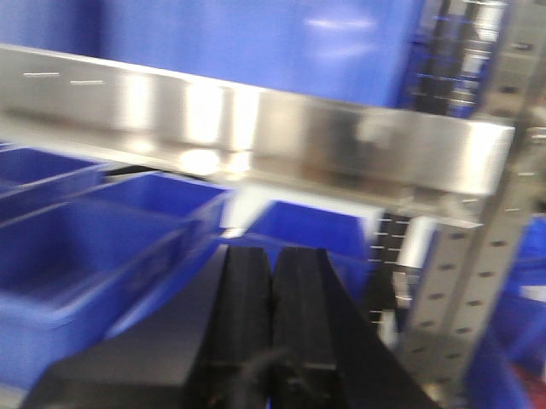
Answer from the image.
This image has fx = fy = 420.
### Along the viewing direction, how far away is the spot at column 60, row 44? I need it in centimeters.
55.4 cm

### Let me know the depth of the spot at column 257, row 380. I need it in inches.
3.0 in

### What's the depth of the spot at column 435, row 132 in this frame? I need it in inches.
15.8 in

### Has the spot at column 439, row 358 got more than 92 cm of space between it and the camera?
no

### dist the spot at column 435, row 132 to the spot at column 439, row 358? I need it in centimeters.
42.0 cm

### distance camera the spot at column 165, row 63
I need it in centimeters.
50.8 cm

